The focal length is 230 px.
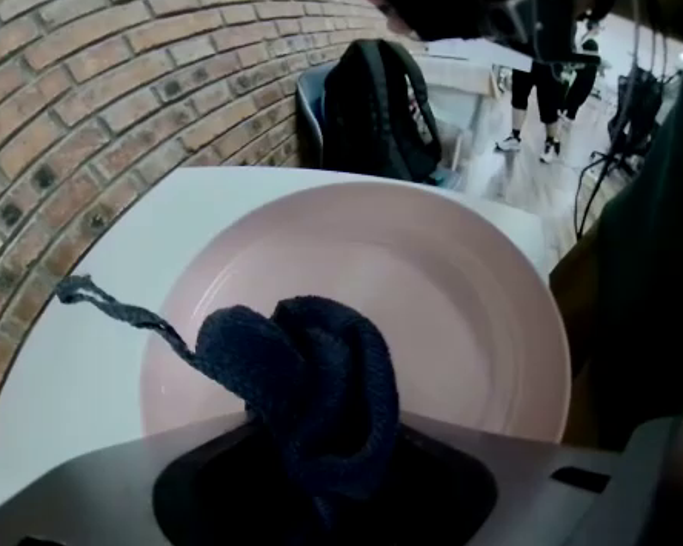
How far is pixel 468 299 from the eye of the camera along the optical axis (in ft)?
0.491

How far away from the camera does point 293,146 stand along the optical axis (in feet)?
2.386

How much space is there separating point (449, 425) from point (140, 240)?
16.16 inches

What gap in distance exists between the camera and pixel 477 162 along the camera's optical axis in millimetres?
1732

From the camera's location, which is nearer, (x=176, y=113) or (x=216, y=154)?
(x=176, y=113)

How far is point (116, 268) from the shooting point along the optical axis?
23.7 centimetres

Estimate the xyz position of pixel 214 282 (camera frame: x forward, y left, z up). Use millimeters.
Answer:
(172, 102, -6)

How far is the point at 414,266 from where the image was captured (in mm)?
175

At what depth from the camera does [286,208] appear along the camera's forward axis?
19.6 cm

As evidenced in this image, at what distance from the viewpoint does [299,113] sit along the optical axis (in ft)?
2.265

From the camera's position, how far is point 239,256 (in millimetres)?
184

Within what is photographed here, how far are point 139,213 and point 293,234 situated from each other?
34.3 centimetres

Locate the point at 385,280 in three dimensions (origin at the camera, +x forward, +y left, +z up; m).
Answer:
(0.174, -0.033, -0.006)

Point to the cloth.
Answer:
(314,377)

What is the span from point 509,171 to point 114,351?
236.4cm

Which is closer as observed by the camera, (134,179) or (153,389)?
(153,389)

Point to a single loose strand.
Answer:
(120, 314)

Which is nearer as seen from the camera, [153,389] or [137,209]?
[153,389]

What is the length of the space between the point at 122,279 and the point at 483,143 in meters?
1.860
